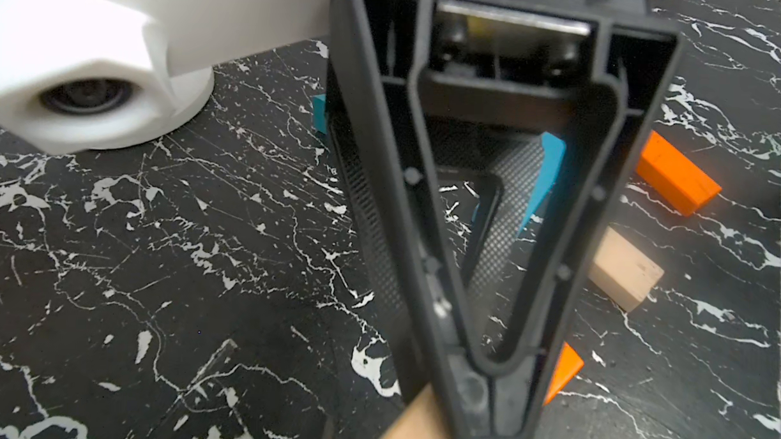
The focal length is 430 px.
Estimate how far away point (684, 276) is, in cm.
26.5
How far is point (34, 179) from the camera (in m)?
0.266
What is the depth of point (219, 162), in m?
0.286
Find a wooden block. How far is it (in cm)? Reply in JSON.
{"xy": [624, 272], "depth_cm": 24.7}
